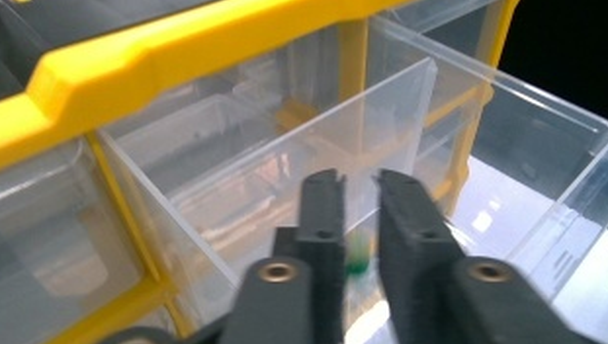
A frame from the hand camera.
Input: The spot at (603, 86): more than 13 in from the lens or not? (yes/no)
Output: yes
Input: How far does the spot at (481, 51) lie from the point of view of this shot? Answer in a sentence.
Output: The distance between the lens and the spot at (481, 51) is 10.9 in.
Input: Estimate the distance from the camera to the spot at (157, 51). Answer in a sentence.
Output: In camera coordinates, the spot at (157, 51) has a depth of 5.0 in.
